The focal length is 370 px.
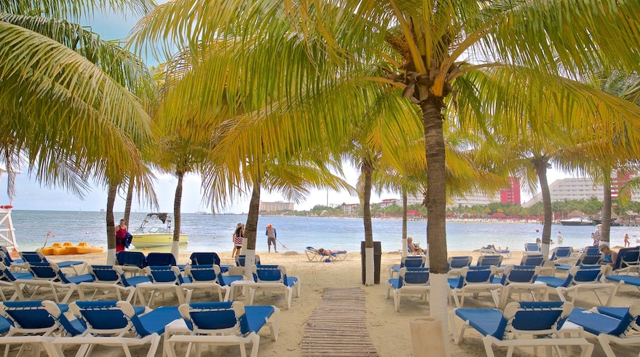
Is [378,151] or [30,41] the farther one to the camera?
[378,151]

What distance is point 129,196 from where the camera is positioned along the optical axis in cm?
1210

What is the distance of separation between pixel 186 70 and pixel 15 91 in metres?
2.01

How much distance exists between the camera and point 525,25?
3139mm

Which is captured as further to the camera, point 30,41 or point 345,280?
point 345,280

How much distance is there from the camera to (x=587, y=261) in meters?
8.20

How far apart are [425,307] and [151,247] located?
29155 mm

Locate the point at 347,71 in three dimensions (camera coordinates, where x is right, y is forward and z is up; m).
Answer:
(0.32, 4.20, 1.21)

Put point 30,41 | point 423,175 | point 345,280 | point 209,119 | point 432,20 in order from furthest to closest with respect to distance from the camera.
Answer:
point 423,175 → point 345,280 → point 209,119 → point 30,41 → point 432,20

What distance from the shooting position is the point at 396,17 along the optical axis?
386 cm

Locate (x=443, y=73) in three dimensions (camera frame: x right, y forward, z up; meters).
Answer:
(1.33, 3.96, 1.13)

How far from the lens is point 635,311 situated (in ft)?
11.2

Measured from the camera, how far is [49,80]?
4389 mm

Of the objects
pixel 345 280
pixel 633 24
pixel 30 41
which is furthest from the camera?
pixel 345 280

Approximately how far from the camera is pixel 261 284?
6.32m

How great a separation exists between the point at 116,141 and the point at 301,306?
4.04 metres

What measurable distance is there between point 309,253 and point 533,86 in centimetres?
1446

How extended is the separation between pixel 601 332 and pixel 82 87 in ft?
20.6

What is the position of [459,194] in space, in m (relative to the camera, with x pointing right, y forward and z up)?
(6.26, 16.42, -0.73)

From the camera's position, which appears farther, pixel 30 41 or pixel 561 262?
pixel 561 262

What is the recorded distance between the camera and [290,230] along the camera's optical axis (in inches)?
2563

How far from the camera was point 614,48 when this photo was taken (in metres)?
2.84

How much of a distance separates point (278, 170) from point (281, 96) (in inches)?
189
